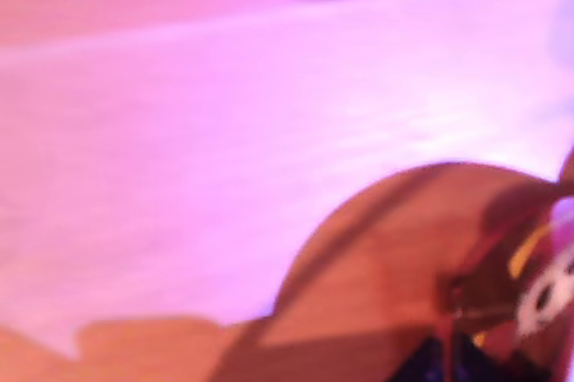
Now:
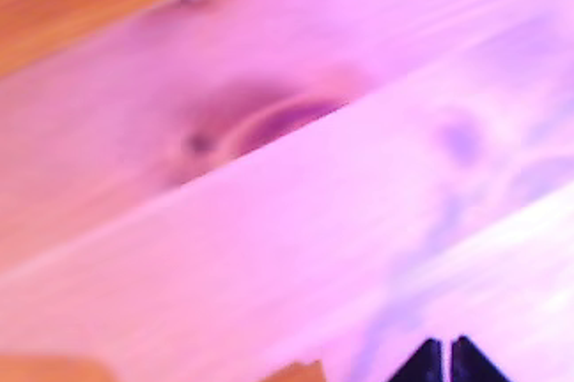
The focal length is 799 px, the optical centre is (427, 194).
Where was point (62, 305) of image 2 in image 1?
[173, 90]
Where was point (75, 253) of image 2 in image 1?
[200, 37]
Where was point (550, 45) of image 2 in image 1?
out of view
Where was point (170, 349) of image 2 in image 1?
[281, 176]
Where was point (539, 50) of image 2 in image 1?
out of view
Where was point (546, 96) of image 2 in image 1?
out of view
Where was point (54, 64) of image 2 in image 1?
out of view
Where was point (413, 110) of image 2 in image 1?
out of view
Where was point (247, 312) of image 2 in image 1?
[371, 160]
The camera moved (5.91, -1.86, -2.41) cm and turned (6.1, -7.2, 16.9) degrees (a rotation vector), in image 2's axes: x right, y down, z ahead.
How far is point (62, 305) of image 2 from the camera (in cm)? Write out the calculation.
In image 1: (173, 90)
Lens distortion: small
With the camera's turn undone = (173, 90) rotated by (-6.1, 7.2, -16.9) degrees = (273, 237)
Shift in x = 273 - 62 = 211 px
Pixels from centre = 273 - 427 = -154 px
Depth = (focal length · move right - pixels from centre · move ahead) / shift = (799 · 5.91 - (-154) · (-2.41)) / 211 = (4722.09 - 371.14) / 211 = 4350.95 / 211 = 20.6 cm
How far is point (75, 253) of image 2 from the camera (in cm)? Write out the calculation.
In image 1: (200, 37)
Lens distortion: small
With the camera's turn undone = (200, 37) rotated by (-6.1, 7.2, -16.9) degrees = (284, 181)
Shift in x = 284 - 75 = 209 px
Pixels from centre = 284 - 427 = -143 px
Depth = (focal length · move right - pixels from centre · move ahead) / shift = (799 · 5.91 - (-143) · (-2.41)) / 209 = (4722.09 - 344.63) / 209 = 4377.46 / 209 = 20.9 cm
